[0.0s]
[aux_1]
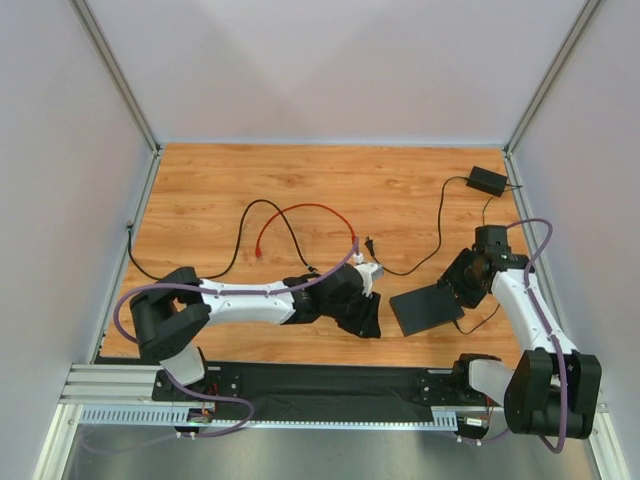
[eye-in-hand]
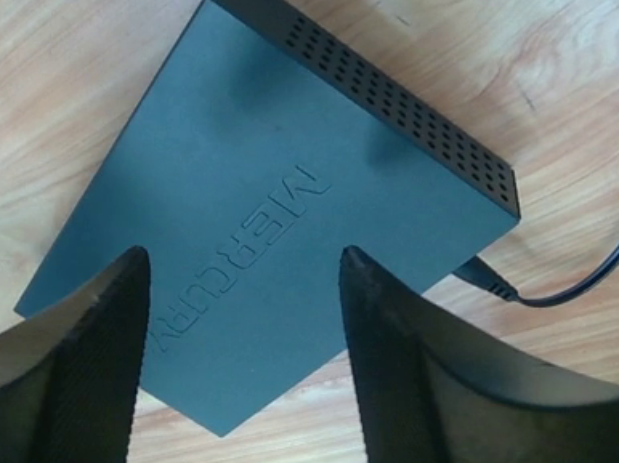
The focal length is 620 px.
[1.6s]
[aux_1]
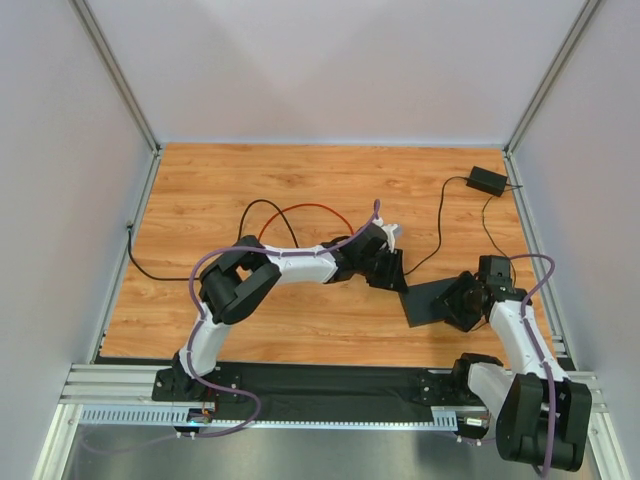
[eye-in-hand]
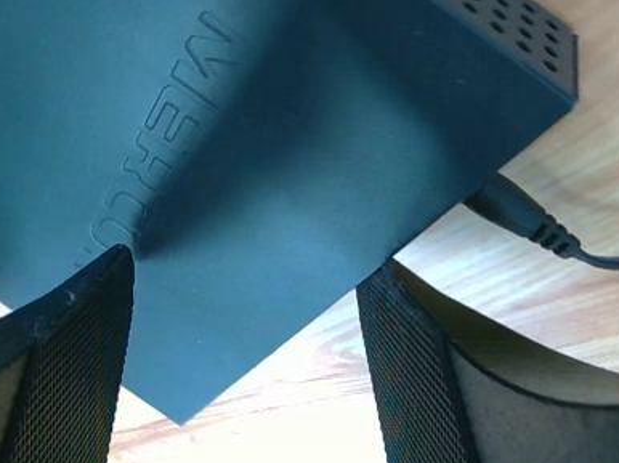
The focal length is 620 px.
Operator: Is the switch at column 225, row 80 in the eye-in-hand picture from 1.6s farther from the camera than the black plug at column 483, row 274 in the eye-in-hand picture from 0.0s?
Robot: nope
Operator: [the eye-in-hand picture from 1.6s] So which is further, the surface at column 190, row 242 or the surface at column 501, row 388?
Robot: surface at column 190, row 242
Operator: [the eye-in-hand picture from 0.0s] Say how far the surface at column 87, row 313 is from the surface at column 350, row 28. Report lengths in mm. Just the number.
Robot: 107
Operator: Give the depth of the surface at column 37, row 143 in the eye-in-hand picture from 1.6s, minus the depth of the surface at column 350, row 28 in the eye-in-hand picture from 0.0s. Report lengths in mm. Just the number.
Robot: -32
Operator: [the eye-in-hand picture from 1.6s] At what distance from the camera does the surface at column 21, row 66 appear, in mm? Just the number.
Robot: 119
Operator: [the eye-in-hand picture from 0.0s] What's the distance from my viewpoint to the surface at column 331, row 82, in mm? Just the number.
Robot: 151
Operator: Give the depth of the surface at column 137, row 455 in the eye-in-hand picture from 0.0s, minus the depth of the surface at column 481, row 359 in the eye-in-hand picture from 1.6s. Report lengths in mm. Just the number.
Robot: 257
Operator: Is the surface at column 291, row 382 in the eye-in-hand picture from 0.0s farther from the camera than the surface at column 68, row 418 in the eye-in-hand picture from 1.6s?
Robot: yep
